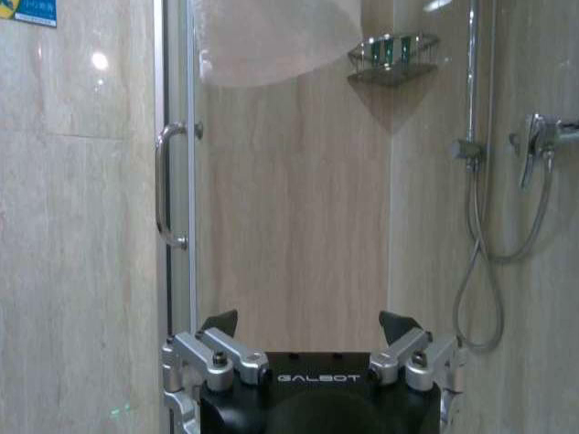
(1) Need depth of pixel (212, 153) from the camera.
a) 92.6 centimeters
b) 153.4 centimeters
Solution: a
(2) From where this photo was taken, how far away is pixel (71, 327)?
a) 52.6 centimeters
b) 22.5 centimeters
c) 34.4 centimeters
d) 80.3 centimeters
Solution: d
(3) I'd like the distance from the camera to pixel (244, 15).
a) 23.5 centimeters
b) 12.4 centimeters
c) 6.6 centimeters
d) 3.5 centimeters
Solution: a
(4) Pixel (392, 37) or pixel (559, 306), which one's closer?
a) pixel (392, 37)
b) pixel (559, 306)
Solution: b
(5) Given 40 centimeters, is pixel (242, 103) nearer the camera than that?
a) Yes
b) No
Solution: b
